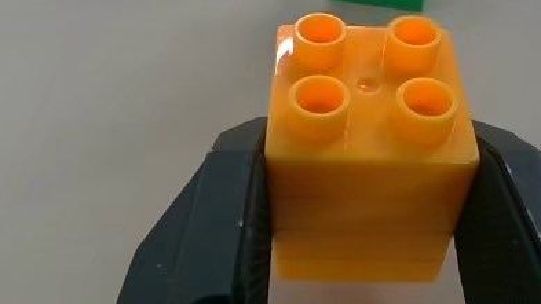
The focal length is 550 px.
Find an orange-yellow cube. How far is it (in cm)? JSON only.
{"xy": [373, 157], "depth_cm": 8.0}
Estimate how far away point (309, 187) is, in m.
0.084
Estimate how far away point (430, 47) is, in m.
0.088
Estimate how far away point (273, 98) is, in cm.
8.8
